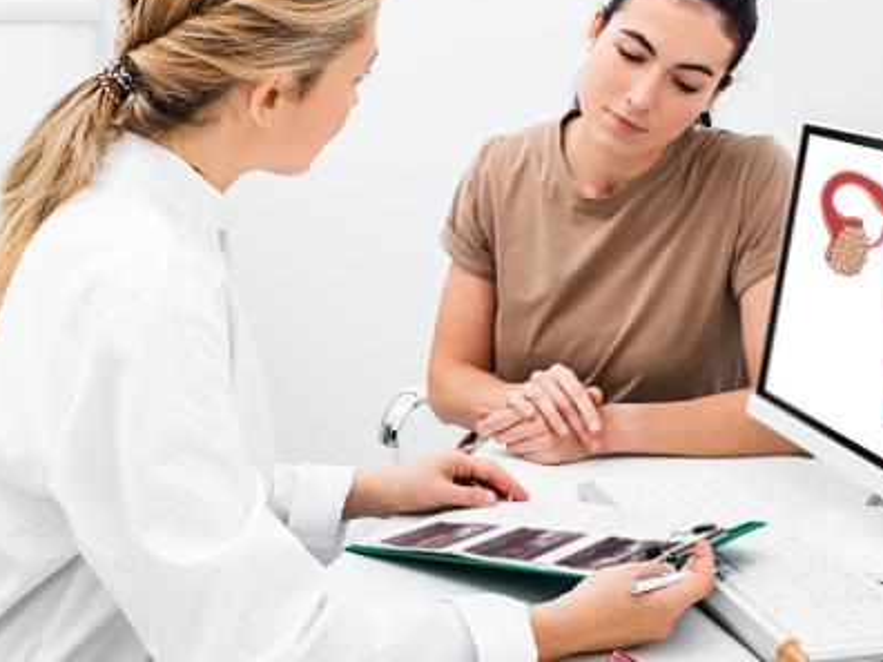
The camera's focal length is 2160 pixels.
sensor-to-clipboard at (542, 540) distance = 163 centimeters
the lab coat sleeve at (313, 504) depth = 174 centimeters
the green clipboard at (529, 565) distance to camera = 157 centimeters
